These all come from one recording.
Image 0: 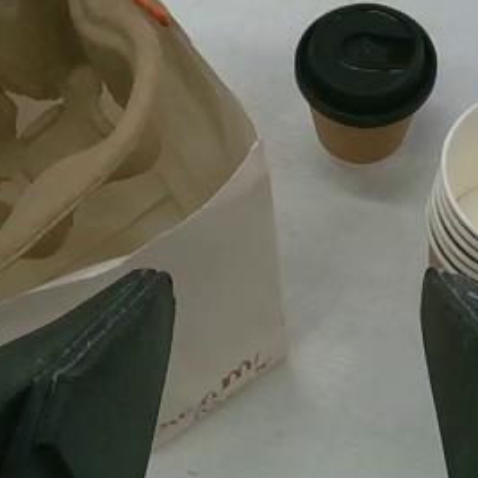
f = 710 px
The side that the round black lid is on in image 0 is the right.
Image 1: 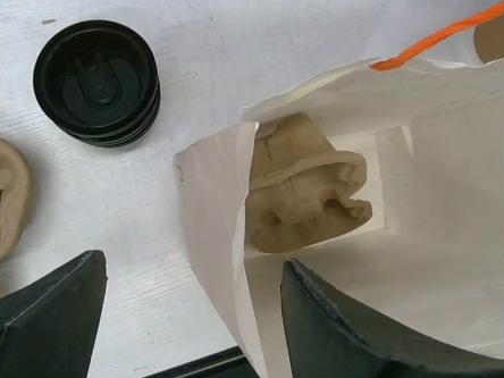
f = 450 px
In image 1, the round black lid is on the left.
